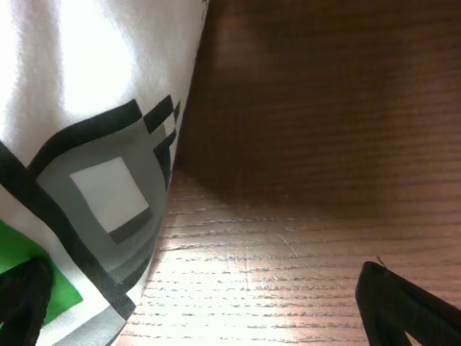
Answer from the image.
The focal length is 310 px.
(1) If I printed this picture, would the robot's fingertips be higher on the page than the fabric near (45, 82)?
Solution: no
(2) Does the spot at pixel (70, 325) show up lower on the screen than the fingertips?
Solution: yes
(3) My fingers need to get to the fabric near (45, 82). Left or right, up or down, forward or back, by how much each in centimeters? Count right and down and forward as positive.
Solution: -3.8, -6.0, 0.5
